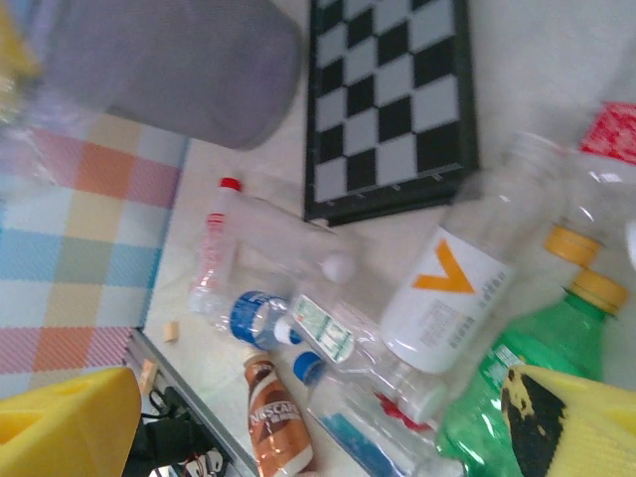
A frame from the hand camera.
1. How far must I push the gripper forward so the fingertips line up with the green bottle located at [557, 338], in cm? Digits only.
11.8
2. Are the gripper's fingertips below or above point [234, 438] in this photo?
above
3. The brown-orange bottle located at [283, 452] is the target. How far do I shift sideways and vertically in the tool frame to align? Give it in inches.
left: 1.2 and down: 11.2
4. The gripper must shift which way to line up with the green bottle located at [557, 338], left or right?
right
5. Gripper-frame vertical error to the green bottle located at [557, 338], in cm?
down: 8.6
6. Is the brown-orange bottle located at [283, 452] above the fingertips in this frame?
no
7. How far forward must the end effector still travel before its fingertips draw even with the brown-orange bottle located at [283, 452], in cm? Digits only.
18.3
